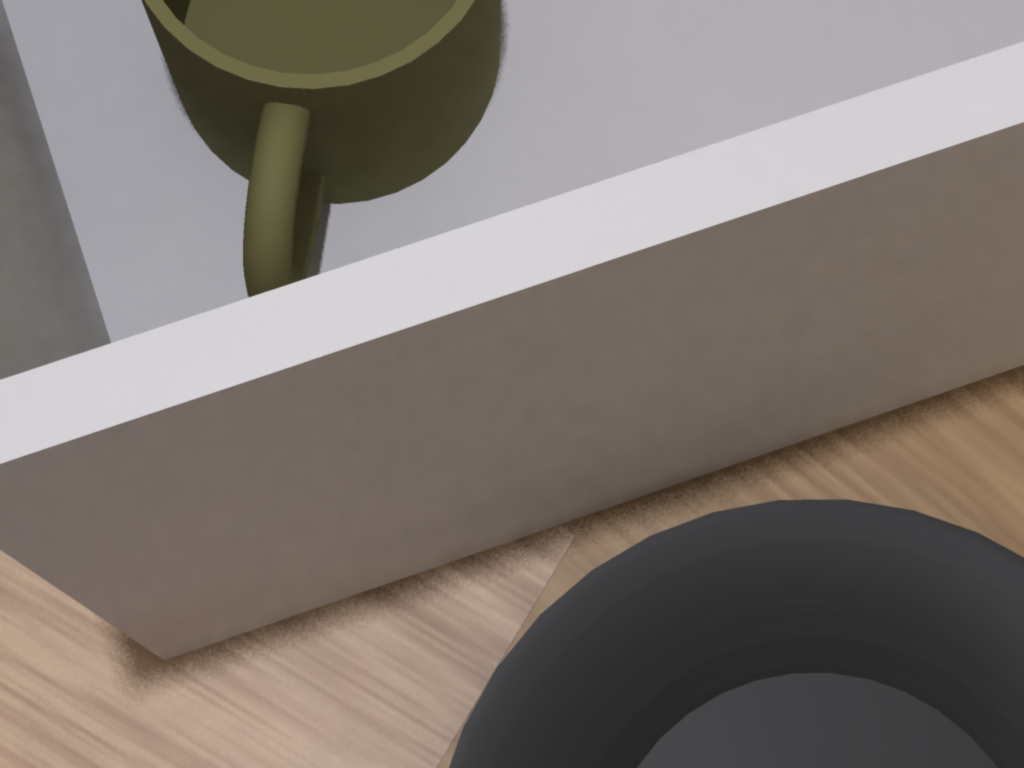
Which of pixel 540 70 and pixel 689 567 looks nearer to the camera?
pixel 689 567

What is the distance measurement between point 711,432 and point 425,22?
131mm

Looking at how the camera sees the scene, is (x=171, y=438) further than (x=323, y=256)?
No

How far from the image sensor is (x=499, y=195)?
51.2cm

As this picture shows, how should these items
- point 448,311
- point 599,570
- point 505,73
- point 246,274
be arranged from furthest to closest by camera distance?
point 505,73 → point 599,570 → point 246,274 → point 448,311

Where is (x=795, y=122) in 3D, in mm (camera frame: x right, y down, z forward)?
(37, -34, 288)

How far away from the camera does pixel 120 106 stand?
516 mm

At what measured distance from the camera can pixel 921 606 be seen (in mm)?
486

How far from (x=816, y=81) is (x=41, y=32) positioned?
0.181m

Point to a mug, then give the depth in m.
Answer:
(334, 113), 0.452 m

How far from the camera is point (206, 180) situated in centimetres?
51.2

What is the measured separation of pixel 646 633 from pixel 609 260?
0.695 ft

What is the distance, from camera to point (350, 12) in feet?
1.697

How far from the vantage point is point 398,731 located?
0.489 m

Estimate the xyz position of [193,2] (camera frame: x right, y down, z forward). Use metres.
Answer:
(-0.074, -0.089, 0.517)

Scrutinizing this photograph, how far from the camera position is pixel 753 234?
0.297 meters

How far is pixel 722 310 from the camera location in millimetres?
337

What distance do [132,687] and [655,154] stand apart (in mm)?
169
